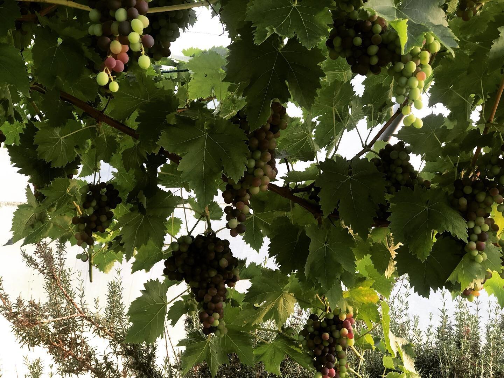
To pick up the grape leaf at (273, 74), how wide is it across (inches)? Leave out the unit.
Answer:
4.6
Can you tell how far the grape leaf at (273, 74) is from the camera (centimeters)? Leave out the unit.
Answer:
75.8
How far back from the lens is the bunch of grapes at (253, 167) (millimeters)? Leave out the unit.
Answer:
829
